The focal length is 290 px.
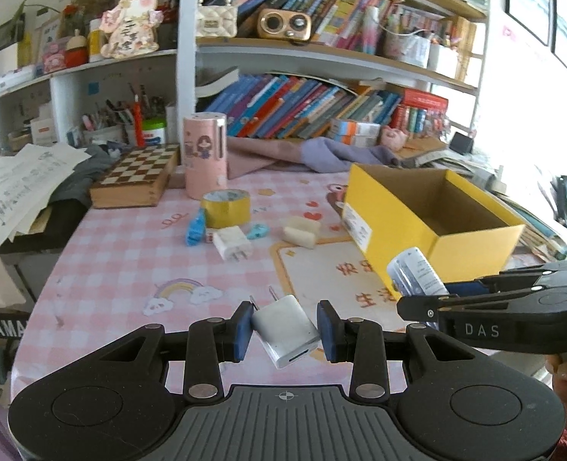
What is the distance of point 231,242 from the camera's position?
41.0 cm

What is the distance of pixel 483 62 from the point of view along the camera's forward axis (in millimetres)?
692

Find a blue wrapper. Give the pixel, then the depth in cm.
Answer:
[195,231], 42.4 cm

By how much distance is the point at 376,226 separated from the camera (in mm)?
408

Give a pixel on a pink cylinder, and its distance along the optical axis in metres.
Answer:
[205, 153], 0.509 metres

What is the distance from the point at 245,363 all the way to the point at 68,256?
1.168 ft

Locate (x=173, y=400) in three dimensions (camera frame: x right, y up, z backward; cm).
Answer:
(-2.6, -3.9, -5.4)

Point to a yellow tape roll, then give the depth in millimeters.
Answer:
(226, 207), 448 millimeters

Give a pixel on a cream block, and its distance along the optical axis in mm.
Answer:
[302,232], 447 mm

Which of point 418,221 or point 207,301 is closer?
point 418,221

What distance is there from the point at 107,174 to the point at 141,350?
605 millimetres

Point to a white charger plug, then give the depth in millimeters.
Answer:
[285, 329], 130 millimeters

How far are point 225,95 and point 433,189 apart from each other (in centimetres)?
59.6

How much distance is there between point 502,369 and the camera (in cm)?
5.4

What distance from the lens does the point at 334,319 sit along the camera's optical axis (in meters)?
0.111

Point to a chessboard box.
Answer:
[138, 181]

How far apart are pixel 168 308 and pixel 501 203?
2.614 feet

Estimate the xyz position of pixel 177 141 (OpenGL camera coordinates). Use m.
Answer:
(-0.302, 0.254, -0.748)

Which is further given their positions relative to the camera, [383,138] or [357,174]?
[383,138]

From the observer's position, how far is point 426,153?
0.768 m

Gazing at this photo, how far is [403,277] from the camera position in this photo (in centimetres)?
20.6

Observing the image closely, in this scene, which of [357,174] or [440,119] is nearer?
[357,174]

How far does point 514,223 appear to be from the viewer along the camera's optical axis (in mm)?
370
